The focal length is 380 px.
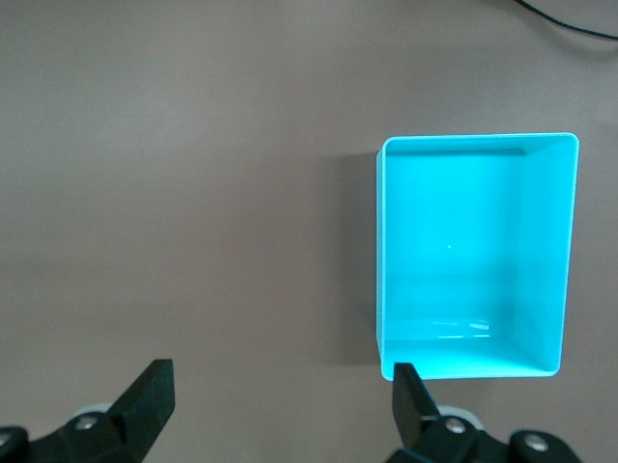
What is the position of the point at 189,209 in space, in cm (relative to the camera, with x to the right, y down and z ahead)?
(-18.6, -3.6, 57.0)

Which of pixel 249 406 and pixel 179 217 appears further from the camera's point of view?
pixel 249 406

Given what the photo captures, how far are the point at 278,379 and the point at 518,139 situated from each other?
50.0 cm

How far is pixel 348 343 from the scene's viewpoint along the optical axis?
60.2 centimetres

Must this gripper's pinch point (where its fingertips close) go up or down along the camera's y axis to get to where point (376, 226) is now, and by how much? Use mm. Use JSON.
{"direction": "up", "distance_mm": 70}

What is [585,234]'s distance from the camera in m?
0.57

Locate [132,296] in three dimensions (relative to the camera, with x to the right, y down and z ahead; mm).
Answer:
(-284, 101, 591)

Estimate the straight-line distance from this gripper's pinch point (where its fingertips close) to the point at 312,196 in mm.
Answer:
419

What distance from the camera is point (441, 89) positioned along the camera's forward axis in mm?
541

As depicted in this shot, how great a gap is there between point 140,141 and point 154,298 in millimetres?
244

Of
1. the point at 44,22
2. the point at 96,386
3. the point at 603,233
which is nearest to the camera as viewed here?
the point at 44,22

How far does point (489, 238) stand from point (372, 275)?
189 millimetres

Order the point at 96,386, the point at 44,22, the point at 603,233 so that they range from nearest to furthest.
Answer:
1. the point at 44,22
2. the point at 603,233
3. the point at 96,386

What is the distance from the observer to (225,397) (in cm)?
61.8

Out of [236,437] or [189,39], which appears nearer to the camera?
[189,39]

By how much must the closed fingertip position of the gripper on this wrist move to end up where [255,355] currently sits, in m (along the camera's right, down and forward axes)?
(-0.080, 0.139, 0.442)

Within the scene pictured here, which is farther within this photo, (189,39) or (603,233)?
(603,233)

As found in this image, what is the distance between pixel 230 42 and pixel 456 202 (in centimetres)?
40.7

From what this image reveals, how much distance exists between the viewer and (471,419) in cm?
62.1

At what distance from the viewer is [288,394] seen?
0.62m

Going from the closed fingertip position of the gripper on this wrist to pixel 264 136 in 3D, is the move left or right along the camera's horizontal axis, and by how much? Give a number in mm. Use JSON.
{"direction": "left", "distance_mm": 59}

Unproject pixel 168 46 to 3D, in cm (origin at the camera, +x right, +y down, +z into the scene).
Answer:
(-20.6, -26.9, 53.4)

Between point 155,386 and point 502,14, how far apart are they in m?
0.63

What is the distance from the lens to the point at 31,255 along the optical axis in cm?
58.1

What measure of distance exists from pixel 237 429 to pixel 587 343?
59.4 centimetres

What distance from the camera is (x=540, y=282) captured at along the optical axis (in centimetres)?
53.8

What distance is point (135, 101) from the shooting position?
54.6 cm
